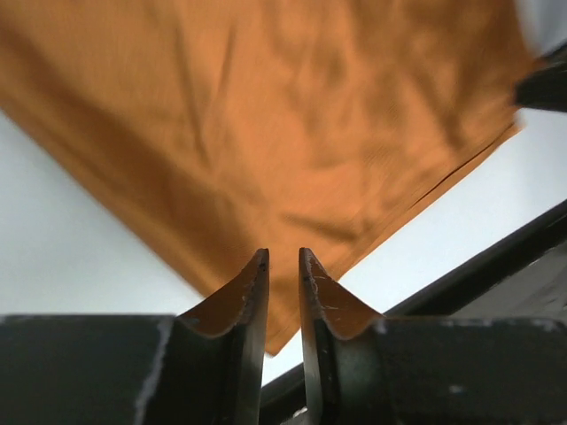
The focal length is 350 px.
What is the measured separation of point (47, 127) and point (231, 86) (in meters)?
0.08

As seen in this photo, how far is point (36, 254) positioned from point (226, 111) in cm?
11.2

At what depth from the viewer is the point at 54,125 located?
14.6 cm

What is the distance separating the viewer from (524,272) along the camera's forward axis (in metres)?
0.30

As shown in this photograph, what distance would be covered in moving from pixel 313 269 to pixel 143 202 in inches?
3.87

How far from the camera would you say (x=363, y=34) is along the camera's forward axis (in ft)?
0.59

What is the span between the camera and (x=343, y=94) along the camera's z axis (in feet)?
0.62

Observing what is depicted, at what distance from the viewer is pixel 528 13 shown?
216 mm

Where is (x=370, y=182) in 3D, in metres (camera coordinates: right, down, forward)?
(0.052, -0.020, 0.215)

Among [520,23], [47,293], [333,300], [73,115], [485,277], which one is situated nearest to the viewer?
[333,300]

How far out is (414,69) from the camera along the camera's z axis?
199mm

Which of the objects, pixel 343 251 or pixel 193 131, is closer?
pixel 193 131

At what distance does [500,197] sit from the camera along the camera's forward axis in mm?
265

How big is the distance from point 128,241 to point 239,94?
92 millimetres

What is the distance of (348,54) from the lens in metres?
0.18

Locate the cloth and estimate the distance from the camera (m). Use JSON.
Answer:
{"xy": [266, 133], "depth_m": 0.181}

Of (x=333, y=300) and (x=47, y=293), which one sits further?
(x=47, y=293)

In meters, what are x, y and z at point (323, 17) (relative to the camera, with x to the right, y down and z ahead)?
(0.018, -0.098, 0.170)
